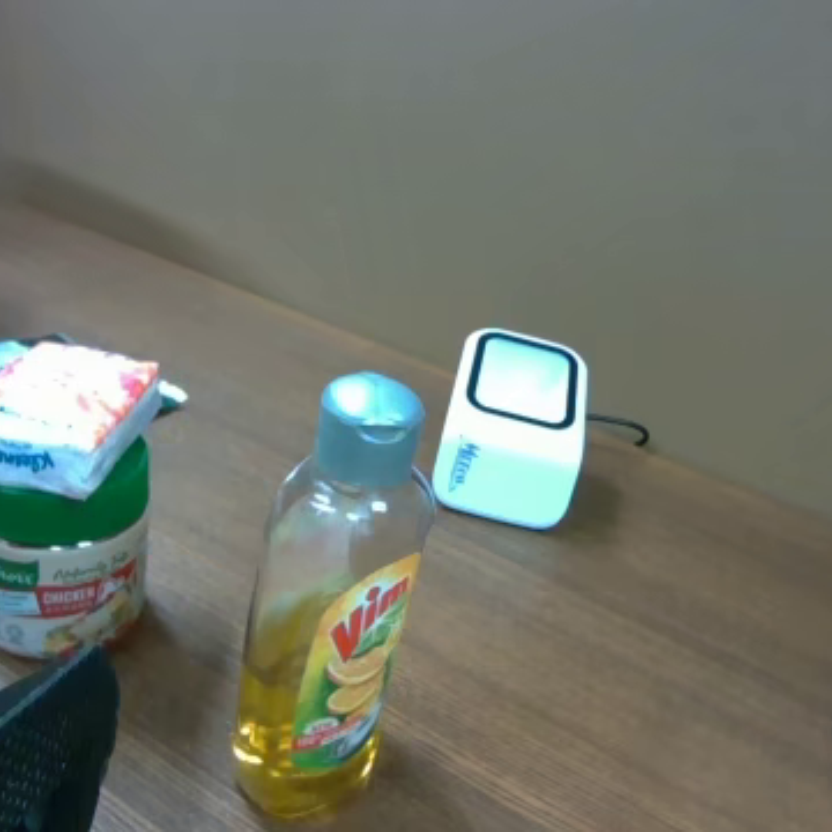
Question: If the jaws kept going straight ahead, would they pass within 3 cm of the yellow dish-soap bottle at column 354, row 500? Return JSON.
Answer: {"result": false}

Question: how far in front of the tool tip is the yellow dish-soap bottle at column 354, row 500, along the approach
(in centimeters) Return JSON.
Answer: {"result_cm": 12}

